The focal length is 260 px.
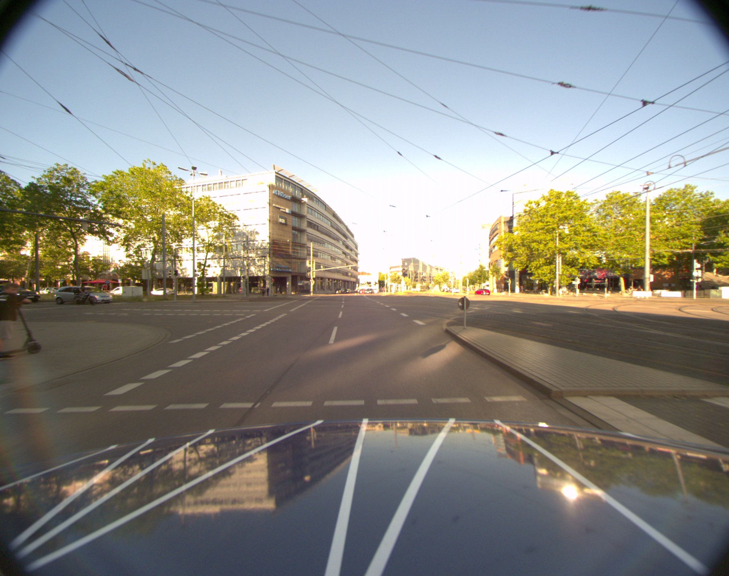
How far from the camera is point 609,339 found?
25.2 ft

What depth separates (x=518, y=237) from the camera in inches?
1983

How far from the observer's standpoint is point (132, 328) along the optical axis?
11071 millimetres

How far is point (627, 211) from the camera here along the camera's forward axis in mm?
47288

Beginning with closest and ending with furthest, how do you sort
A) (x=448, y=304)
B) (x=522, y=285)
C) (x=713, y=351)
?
(x=713, y=351) → (x=448, y=304) → (x=522, y=285)

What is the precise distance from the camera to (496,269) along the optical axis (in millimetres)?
59280

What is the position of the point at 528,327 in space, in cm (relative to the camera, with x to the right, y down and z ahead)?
(627, 142, 991)

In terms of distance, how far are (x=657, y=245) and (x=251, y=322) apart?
219 ft

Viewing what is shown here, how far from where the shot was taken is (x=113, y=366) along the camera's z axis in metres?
5.78

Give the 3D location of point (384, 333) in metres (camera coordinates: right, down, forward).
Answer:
(0.63, 1.50, 8.87)

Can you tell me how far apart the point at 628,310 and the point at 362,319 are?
17.5 metres

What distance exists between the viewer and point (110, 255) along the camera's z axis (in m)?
63.4

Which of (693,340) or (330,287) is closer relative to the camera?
(693,340)

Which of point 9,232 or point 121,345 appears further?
point 9,232

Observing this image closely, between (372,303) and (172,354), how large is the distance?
18137 millimetres

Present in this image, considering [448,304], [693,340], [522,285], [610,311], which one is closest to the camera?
[693,340]

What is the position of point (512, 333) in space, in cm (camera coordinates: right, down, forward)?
(497, 144, 866)

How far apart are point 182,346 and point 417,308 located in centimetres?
1399

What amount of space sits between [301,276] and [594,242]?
191 ft

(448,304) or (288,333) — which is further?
(448,304)

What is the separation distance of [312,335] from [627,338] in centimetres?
985

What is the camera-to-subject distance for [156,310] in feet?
58.6

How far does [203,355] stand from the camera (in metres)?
6.54
